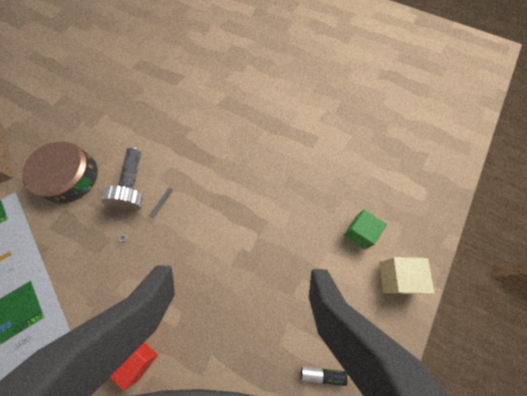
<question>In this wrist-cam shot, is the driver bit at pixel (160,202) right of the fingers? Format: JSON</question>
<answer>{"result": false}</answer>
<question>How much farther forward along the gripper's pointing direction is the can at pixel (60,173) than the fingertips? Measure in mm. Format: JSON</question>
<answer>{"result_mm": 216}</answer>
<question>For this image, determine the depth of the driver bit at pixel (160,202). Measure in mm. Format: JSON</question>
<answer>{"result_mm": 346}</answer>
